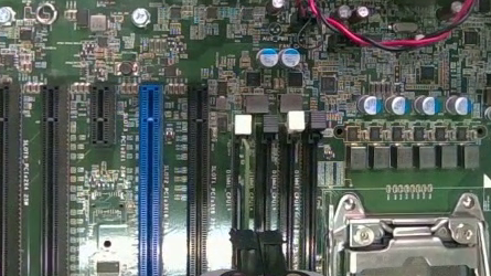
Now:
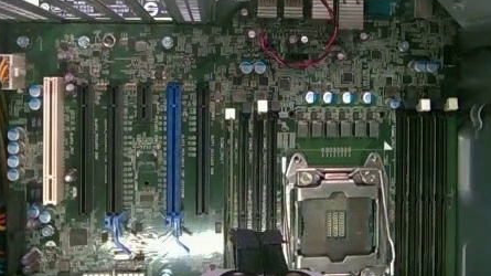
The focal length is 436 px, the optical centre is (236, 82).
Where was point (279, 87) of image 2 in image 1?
[320, 90]
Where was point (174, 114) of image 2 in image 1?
[152, 132]
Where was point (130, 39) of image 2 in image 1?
[81, 11]
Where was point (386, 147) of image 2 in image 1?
[487, 184]
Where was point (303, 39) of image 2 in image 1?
[362, 10]
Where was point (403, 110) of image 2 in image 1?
out of view
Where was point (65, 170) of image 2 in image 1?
out of view
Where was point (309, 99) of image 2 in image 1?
[369, 109]
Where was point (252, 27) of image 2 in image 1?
out of view
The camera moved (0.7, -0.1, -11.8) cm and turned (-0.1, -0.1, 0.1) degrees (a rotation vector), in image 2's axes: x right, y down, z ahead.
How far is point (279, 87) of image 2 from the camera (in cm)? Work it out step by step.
In image 1: (320, 90)
Lens distortion: small
With the camera's turn undone = (320, 90) rotated by (0.1, 0.1, -0.1) degrees = (321, 89)
Shift in x = 321 - 279 = 42 px
Pixels from centre = 321 - 236 = 85 px
Depth = (focal length · move right - pixels from centre · move ahead) / shift = (436 · 0.7 - 85 · (-11.8)) / 42 = (305.2 - (-1003)) / 42 = 1308.2 / 42 = 31.1 cm
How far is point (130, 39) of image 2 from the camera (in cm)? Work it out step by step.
In image 1: (81, 11)
Lens distortion: small
With the camera's turn undone = (81, 11) rotated by (0.1, 0.1, -0.1) degrees = (82, 11)
Shift in x = 82 - 130 = -48 px
Pixels from centre = 82 - 236 = -154 px
Depth = (focal length · move right - pixels from centre · move ahead) / shift = (436 · 0.7 - (-154) · (-11.8)) / (-48) = (305.2 - 1817.2) / (-48) = -1512 / (-48) = 31.5 cm
